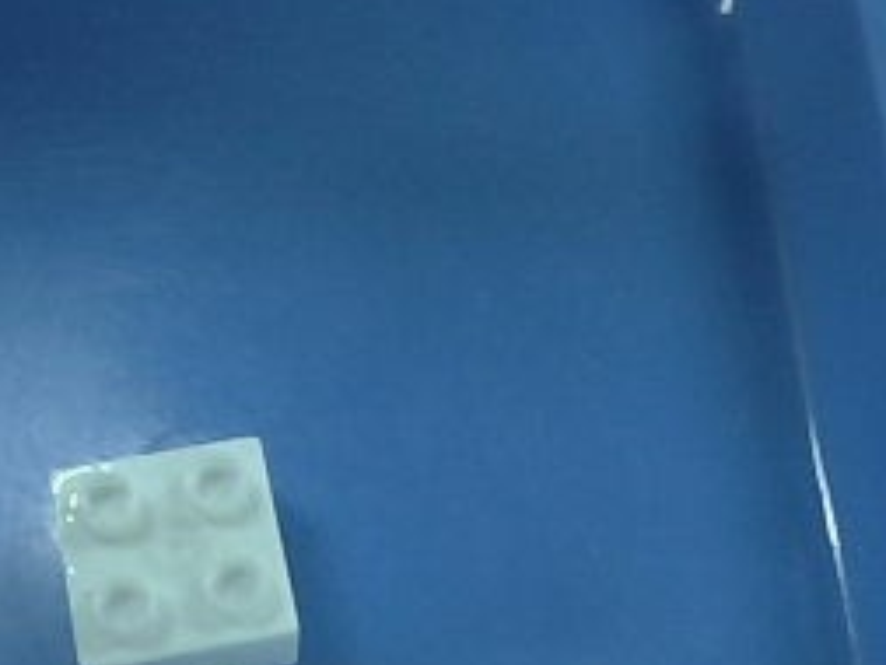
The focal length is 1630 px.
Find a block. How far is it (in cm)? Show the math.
Location: (173, 561)
Edges: (67, 589), (280, 546)
Apparent span = sqrt((280 - 67)^2 + (589 - 546)^2) = 217 px
True span ≈ 3.1 cm
Distance = focal length * true span / apparent span = 1630 * 3.1 / 217 = 23.3 cm
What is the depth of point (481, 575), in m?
0.27
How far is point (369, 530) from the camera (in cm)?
26.6
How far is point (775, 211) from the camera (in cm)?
29.7
